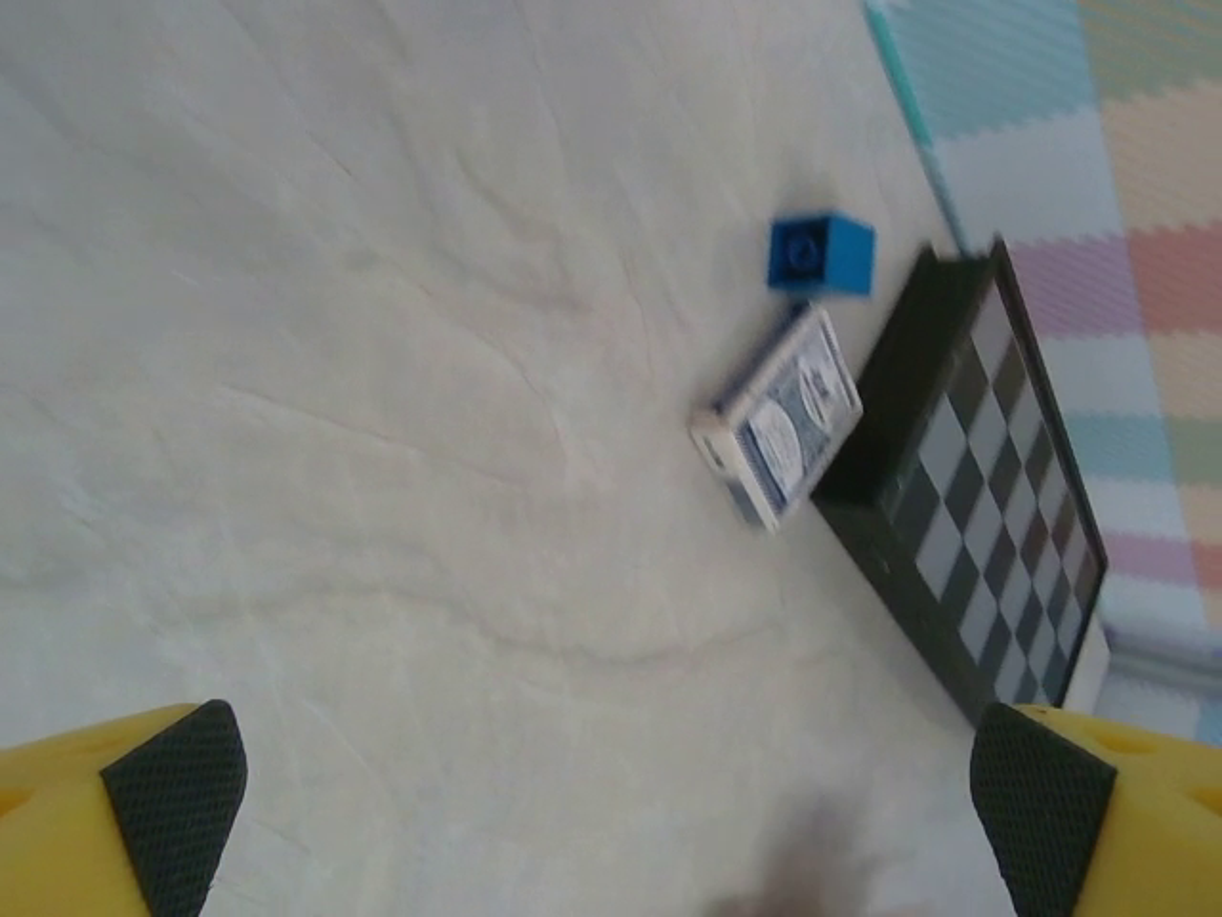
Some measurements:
Prompt: With the gripper fingers opening to 8.9 centimetres, is the small blue block near x=821, y=253 too wide to fit between them?
(1) No
(2) Yes
Response: (1)

Prompt: I need the image direction: is the chessboard near x=951, y=495 up or down from the small blue block near x=821, y=253 in this shot?
(1) down
(2) up
Response: (1)

